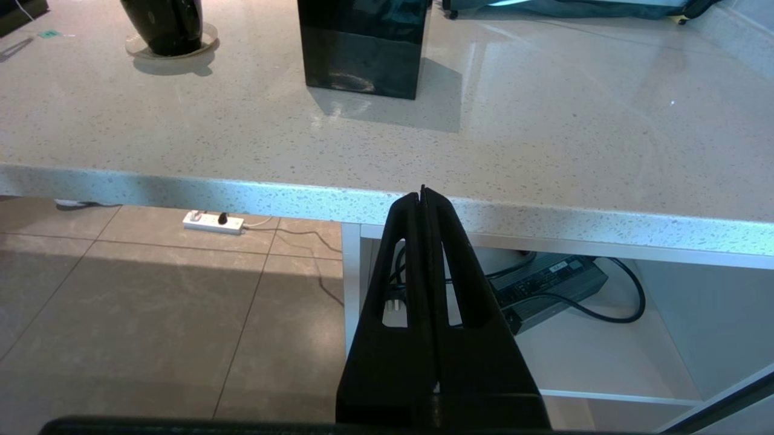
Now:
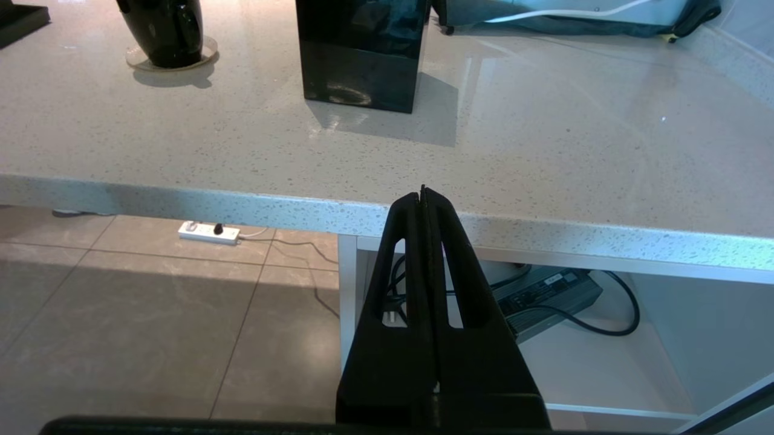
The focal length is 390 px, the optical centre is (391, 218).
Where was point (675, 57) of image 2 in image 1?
[684, 39]
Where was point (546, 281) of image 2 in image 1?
[551, 269]
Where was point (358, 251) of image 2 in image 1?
[361, 239]
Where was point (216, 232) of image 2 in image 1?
[221, 222]
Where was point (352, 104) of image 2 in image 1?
[354, 90]
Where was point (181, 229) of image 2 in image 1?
[186, 219]
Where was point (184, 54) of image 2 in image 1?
[184, 42]
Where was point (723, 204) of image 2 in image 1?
[733, 189]
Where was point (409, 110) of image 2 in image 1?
[412, 96]
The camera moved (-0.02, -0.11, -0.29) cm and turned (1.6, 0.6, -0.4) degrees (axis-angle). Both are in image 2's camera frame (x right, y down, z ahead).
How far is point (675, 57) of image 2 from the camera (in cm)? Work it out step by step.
Same point in image 1: (684, 39)
Lens distortion: small
With the camera's turn undone = (684, 39) rotated by (-1.6, -0.6, 0.4) degrees = (675, 55)
Disparity in y = 55 − 57 = -2 px, too small to triangulate
Depth ≈ 59.7 cm
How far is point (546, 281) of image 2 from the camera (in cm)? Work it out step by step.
Same point in image 1: (551, 269)
Lens distortion: small
With the camera's turn undone = (551, 269) rotated by (-1.6, -0.6, 0.4) degrees = (546, 281)
Disparity in x = 546 − 546 = 0 px, too small to triangulate
Depth ≈ 61.5 cm
